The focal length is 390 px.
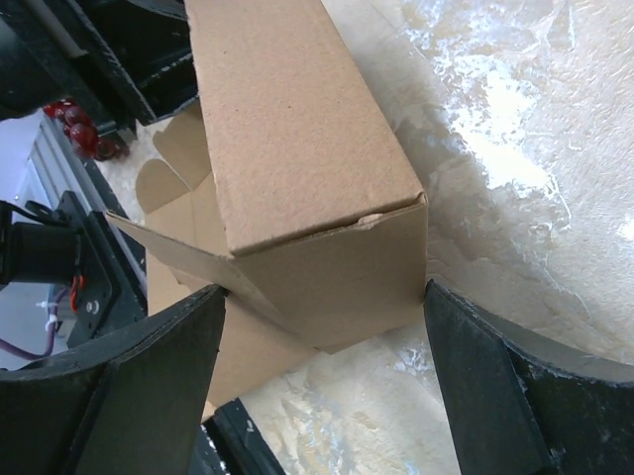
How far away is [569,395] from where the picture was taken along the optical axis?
0.059m

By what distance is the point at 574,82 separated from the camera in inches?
6.51

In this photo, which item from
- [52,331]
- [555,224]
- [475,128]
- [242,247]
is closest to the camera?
[242,247]

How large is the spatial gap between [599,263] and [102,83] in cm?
24.3

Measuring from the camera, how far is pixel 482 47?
191mm

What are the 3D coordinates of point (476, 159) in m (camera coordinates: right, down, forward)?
(0.073, -0.040, 0.187)

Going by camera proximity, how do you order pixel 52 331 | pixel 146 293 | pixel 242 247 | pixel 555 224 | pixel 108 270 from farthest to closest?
pixel 52 331 > pixel 108 270 > pixel 146 293 > pixel 555 224 > pixel 242 247

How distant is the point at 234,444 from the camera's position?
27.3 cm

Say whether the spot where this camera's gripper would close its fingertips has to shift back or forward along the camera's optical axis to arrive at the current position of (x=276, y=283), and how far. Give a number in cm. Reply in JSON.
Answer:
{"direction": "back", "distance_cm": 4.2}

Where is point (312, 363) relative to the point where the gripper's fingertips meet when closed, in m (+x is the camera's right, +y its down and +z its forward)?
(-0.006, 0.054, 0.084)

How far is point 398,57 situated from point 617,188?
0.432 feet

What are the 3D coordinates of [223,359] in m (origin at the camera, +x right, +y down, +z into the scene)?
(-0.051, 0.059, 0.196)

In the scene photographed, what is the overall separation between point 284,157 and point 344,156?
0.051 ft

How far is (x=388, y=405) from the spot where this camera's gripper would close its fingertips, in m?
0.089

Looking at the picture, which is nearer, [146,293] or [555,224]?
[555,224]

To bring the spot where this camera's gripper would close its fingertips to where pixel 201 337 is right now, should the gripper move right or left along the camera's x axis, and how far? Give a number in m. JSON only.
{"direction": "left", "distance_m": 0.037}

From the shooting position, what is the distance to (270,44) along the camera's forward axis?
0.415ft

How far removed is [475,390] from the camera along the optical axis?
0.313ft

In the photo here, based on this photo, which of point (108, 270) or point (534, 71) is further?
point (108, 270)

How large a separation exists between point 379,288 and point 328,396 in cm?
12.0

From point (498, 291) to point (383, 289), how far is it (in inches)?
2.87

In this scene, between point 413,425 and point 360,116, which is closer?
point 360,116

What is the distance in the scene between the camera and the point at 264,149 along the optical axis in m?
0.104

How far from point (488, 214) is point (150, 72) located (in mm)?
189

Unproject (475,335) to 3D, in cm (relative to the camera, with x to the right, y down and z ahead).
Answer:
(3.7, 2.3, 9.6)

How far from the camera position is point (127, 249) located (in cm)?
39.6

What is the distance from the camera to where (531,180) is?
0.171m
